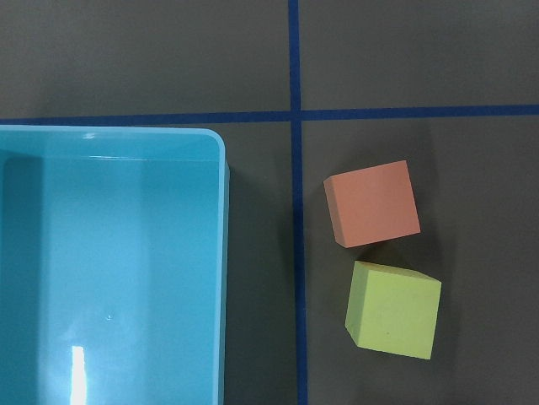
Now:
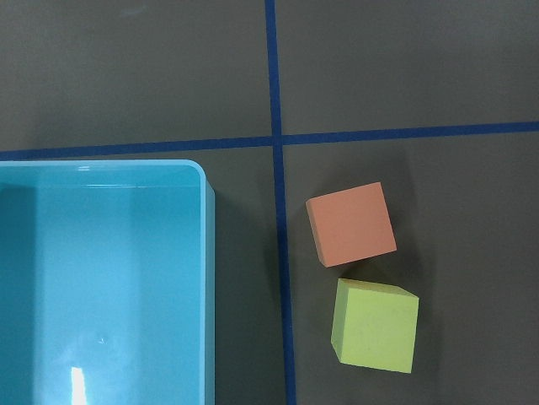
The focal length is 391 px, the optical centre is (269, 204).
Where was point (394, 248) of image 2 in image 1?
[418, 230]
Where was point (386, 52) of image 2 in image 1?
[413, 26]
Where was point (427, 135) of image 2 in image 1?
[453, 114]
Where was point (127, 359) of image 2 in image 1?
[135, 337]
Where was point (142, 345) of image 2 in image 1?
[151, 323]
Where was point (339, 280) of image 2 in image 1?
[356, 262]
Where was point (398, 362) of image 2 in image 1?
[417, 348]
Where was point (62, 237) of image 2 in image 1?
[70, 210]
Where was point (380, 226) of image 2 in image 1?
[404, 207]
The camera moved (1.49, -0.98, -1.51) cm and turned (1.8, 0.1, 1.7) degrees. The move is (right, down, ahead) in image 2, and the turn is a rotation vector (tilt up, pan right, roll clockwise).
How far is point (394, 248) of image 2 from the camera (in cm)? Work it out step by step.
Match in image 1: (418, 230)
Lens distortion: small
Without the rotation = (418, 230) rotated by (-1.8, -0.1, -1.7) degrees = (418, 238)
Disparity in x = 418 - 394 = 24 px
Pixels from centre = 418 - 269 = 149 px
Depth = (focal length * move right - pixels from centre * move ahead) / disparity = (391 * 1.49 - 149 * (-1.51)) / 24 = (582.59 - (-224.99)) / 24 = 807.58 / 24 = 33.6 cm
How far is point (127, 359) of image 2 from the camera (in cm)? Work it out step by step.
Match in image 1: (135, 337)
Lens distortion: small
Without the rotation = (135, 337) rotated by (-1.8, -0.1, -1.7) degrees = (137, 355)
Disparity in x = 137 - 127 = 10 px
Pixels from centre = 137 - 269 = -132 px
Depth = (focal length * move right - pixels from centre * move ahead) / disparity = (391 * 1.49 - (-132) * (-1.51)) / 10 = (582.59 - 199.32) / 10 = 383.27 / 10 = 38.3 cm
